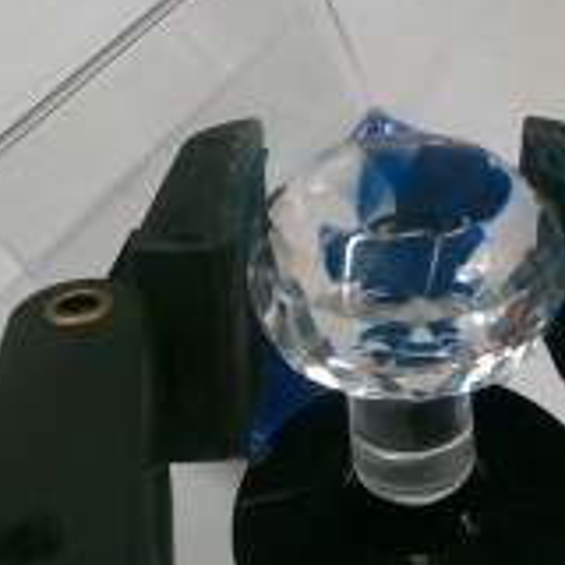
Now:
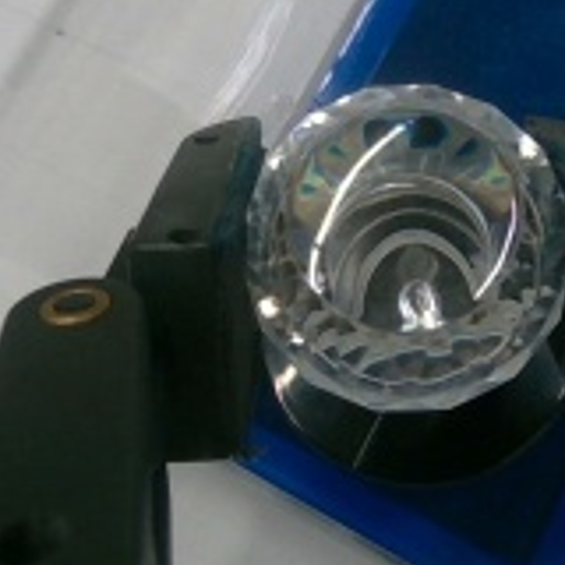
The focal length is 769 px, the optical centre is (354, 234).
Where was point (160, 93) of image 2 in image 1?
hidden
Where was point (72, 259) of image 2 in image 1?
hidden
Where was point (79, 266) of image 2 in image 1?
hidden
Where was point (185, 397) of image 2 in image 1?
on the gripper
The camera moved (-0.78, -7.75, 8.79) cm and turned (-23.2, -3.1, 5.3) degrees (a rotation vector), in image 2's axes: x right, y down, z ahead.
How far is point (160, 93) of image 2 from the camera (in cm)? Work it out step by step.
In image 1: hidden, so can't triangulate
Estimated depth: about 17.7 cm
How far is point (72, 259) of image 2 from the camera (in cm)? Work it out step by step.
In image 1: hidden, so can't triangulate
Estimated depth: about 17.0 cm
